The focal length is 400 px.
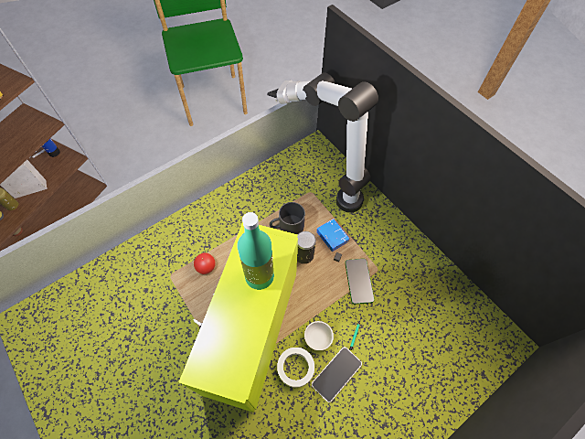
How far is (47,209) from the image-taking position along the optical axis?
238.1 centimetres

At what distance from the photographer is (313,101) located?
1317 millimetres

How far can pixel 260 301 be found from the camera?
101.3 cm

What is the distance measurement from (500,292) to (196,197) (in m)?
1.091

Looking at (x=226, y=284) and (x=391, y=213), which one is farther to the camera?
(x=391, y=213)

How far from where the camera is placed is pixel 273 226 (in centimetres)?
139.8

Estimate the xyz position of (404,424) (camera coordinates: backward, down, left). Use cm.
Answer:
(-113.0, 57.8, -31.5)

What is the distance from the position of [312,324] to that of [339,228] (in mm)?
351

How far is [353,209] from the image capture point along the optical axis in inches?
57.01

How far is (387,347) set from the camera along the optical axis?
1.233m

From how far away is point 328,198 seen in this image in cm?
150.0

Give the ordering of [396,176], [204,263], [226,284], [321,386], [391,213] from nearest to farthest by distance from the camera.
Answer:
[226,284] < [321,386] < [204,263] < [396,176] < [391,213]

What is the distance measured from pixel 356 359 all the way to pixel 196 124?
2052 mm

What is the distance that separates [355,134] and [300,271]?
485mm

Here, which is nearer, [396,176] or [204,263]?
[204,263]

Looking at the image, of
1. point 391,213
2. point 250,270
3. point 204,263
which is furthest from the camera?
point 391,213

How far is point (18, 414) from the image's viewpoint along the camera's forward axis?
1856 mm

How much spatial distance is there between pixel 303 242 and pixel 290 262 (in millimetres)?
210

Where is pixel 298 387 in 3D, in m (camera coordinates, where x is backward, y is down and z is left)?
(-1.172, 0.490, -0.017)

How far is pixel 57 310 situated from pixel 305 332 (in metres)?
0.795

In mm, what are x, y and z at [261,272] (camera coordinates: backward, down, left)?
(-930, 122, 71)

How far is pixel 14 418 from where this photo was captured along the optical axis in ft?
6.066

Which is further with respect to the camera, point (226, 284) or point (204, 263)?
point (204, 263)
